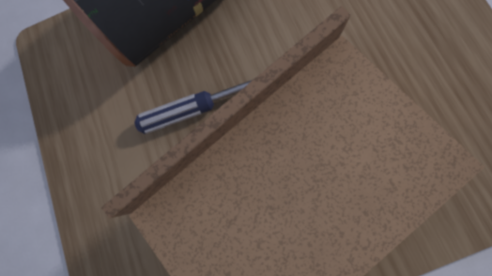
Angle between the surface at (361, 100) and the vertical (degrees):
90 degrees
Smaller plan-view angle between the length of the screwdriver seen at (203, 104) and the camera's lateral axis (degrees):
18 degrees
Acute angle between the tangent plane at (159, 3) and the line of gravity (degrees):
26 degrees
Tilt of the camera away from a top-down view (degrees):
17 degrees
